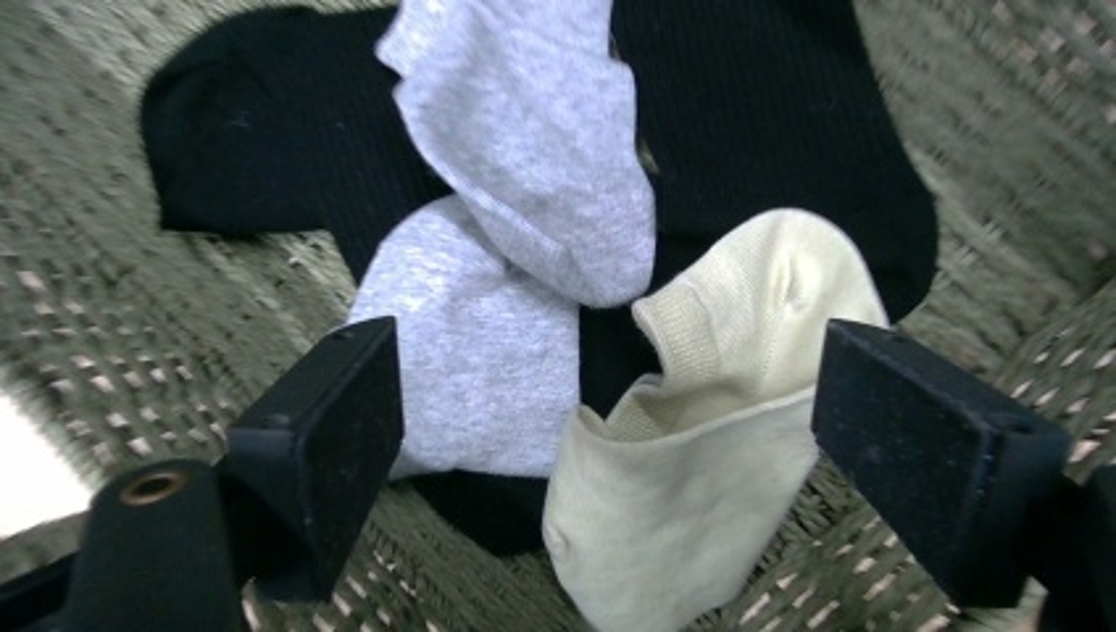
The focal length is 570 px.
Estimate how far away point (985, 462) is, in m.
0.064
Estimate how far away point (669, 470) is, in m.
0.139
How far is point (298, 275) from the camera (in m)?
0.197
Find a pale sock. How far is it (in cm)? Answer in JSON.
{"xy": [680, 475], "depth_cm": 14.2}
